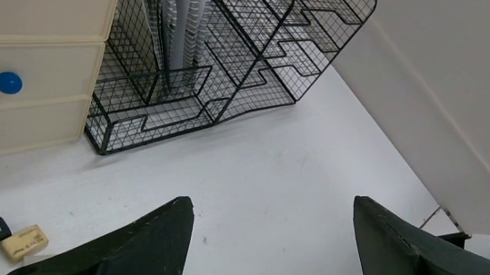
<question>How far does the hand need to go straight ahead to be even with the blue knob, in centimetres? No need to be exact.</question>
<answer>16</answer>
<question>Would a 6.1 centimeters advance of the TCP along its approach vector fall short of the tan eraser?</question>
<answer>yes</answer>
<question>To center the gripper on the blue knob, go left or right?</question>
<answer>left</answer>
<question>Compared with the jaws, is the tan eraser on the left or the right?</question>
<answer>left</answer>
